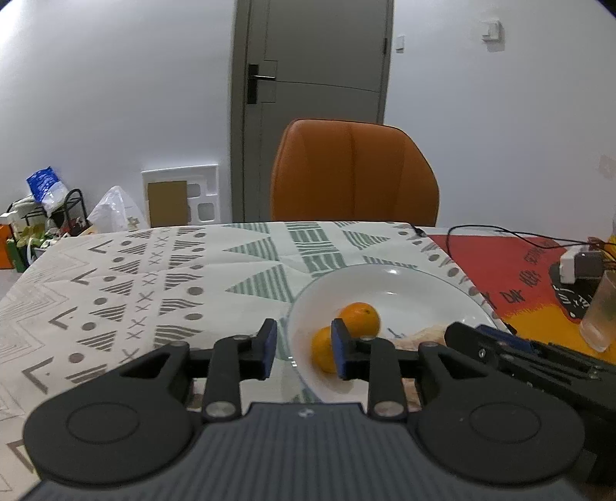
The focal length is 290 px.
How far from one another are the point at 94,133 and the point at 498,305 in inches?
76.69

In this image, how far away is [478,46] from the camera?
71.2cm

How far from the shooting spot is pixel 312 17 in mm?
1177

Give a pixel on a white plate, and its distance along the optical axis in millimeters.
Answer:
(424,279), 308 millimeters

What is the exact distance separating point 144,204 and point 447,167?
5.433ft

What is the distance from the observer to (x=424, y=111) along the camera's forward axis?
1.174 m

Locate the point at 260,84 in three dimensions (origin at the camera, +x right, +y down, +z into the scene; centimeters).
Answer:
(-24.5, -94.3, 134.6)

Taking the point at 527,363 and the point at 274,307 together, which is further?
the point at 274,307

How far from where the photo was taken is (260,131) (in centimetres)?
148.6

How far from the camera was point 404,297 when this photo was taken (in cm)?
30.7

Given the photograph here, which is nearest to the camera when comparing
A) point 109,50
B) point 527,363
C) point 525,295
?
point 527,363

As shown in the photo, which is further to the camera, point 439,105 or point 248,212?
point 248,212

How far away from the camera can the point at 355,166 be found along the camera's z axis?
0.744m

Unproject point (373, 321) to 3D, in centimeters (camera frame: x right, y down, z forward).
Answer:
(6.1, 5.8, 24.8)

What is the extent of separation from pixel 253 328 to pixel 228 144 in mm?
1455

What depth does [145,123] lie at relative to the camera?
1.309 m

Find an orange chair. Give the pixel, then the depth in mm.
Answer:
(354,174), 750 mm

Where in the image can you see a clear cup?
(601,316)

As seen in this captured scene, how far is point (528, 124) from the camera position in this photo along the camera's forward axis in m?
0.625

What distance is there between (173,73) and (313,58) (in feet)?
2.557
